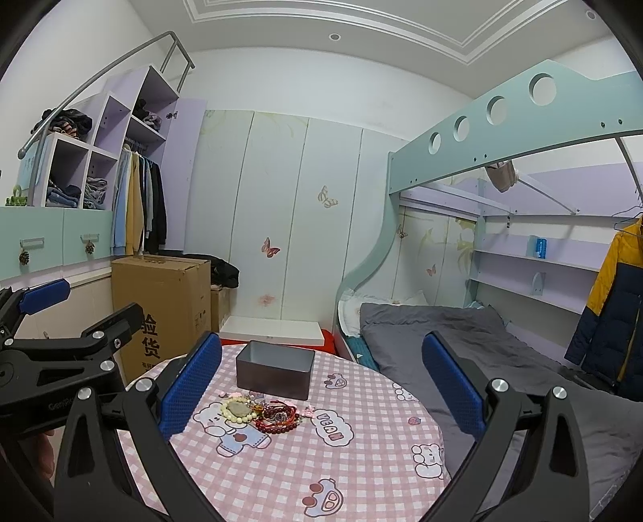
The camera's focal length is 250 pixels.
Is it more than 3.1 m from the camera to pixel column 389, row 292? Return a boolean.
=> false
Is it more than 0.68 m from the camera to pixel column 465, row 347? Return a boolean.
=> true
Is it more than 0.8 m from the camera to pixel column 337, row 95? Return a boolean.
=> true
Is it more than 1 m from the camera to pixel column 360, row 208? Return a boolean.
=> true
